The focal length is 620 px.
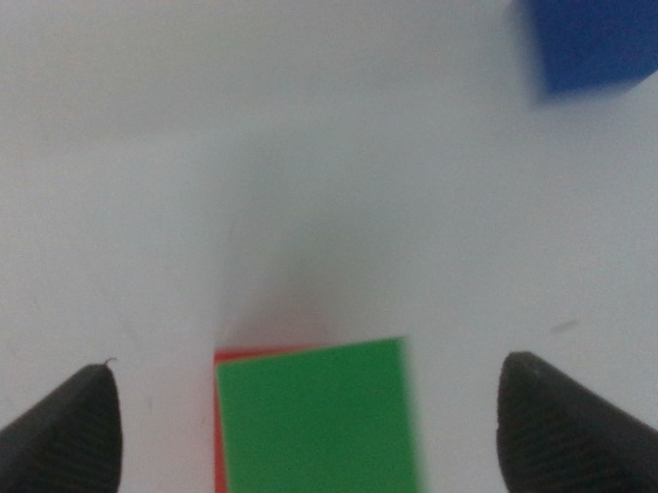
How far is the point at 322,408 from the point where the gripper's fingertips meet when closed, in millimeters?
49

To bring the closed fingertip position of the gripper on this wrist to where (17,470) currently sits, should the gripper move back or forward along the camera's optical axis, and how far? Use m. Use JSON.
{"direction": "back", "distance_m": 0.041}

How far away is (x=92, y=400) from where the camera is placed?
0.101 meters

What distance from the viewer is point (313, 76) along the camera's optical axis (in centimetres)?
28.3

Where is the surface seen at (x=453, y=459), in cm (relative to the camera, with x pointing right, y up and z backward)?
(5.1, -8.8, -26.1)

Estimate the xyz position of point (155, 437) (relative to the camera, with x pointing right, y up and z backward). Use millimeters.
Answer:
(-69, -76, -244)

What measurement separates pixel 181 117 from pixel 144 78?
2.3 cm

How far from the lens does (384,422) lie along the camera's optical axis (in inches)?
6.67

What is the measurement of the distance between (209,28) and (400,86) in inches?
3.58

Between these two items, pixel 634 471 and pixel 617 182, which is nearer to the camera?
pixel 634 471

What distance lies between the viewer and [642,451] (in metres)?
0.083

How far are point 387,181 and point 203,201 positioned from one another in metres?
0.082

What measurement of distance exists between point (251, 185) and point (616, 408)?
197 mm

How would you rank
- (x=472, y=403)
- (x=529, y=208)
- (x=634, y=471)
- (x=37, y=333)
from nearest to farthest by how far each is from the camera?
(x=634, y=471)
(x=37, y=333)
(x=472, y=403)
(x=529, y=208)

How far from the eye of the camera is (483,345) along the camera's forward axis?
0.890ft

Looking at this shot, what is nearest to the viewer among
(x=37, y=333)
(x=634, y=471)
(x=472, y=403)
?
(x=634, y=471)

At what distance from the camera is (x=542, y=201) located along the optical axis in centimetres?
28.8

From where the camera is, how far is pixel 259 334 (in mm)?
258

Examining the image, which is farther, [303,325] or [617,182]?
[617,182]

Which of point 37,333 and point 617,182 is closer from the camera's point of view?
point 37,333

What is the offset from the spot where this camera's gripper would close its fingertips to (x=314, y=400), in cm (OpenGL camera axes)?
(-0.1, -1.2, -4.7)

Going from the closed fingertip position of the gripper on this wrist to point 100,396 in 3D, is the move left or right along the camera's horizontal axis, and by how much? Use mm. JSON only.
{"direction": "left", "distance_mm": 36}

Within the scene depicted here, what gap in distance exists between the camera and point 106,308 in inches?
9.82

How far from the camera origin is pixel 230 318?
0.257 metres

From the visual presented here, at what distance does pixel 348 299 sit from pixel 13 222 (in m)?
0.143

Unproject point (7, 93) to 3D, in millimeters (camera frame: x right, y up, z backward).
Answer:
(-137, 65, -258)

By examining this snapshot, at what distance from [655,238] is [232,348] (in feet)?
0.648
